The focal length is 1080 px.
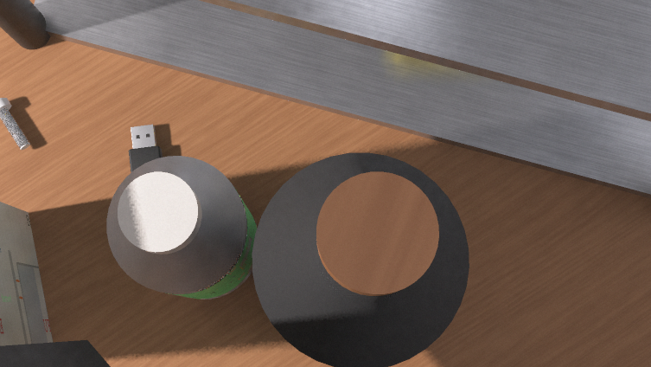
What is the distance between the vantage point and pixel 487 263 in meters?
0.564

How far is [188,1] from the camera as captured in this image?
1.868ft

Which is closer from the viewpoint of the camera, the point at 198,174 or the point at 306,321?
the point at 306,321

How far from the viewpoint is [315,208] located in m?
0.341

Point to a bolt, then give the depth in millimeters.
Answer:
(9, 121), 564 millimeters

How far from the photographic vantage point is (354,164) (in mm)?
368

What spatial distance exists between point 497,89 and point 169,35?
174 millimetres

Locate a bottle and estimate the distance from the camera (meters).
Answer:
[363, 255], 0.263 meters

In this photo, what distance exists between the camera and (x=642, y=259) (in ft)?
1.851

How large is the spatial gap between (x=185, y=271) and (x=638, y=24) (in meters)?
0.201

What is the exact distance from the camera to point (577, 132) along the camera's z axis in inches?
22.10

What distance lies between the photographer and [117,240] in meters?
0.440

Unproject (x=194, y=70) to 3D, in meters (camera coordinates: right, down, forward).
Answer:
(-0.068, -0.059, 0.565)

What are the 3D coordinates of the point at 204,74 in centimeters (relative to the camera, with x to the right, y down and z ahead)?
(-6.3, -5.7, 56.5)

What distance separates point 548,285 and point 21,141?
0.284 meters

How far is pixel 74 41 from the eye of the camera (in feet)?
1.880

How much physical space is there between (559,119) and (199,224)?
0.762 feet
